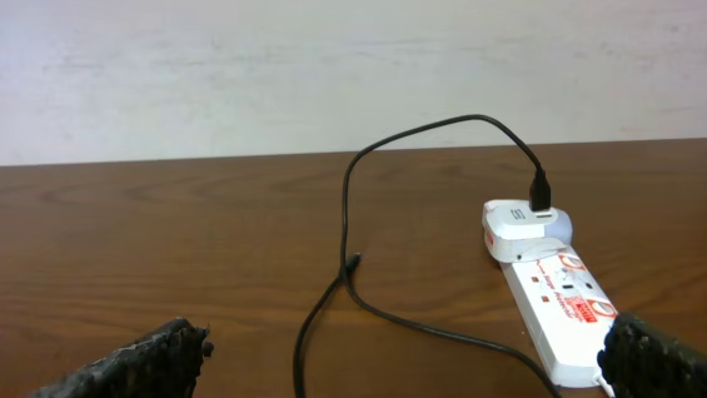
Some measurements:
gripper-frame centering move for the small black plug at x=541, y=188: 122 millimetres to the right, 55 millimetres down.
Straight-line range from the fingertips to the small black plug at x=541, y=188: 282 millimetres.
